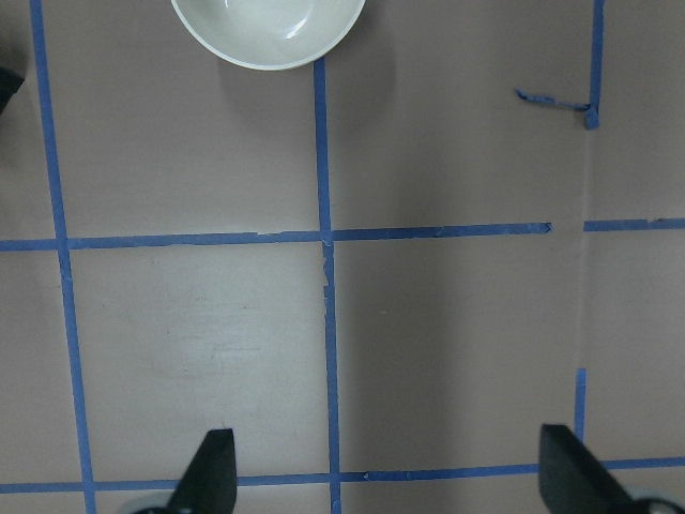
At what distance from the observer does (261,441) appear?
483 millimetres

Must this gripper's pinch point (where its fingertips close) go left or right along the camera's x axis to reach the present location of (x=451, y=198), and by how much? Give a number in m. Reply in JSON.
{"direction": "right", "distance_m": 0.084}

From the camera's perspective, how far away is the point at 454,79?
0.436 meters

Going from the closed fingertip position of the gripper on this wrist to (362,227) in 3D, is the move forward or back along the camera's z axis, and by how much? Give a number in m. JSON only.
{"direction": "forward", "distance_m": 0.294}

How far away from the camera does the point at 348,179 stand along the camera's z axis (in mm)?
448

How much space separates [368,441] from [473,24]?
0.396 meters

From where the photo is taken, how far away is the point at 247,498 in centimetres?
49.2

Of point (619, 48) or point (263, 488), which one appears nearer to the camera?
point (619, 48)

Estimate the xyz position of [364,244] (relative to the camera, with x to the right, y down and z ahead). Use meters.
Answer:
(0.018, -0.013, 0.456)

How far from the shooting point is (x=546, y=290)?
1.524 ft

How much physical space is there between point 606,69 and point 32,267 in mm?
546

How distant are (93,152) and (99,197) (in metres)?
0.040

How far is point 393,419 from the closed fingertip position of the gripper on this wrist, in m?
0.338

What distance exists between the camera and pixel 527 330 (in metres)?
0.470

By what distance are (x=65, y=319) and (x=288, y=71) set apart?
0.306 metres

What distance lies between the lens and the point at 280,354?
1.544ft

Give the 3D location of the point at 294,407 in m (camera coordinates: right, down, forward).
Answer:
(-0.049, 0.143, 0.479)

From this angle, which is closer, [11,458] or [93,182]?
[93,182]

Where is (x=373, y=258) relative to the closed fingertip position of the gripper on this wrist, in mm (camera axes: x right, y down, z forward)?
(13, -58, 298)

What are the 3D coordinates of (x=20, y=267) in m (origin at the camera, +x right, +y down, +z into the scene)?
(-0.297, 0.007, 0.453)

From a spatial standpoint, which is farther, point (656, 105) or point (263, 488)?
point (263, 488)

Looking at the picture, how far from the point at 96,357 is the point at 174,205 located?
0.163 m

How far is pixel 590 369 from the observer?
47.7 cm

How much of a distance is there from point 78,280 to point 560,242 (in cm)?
44.5

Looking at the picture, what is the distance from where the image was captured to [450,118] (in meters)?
0.441
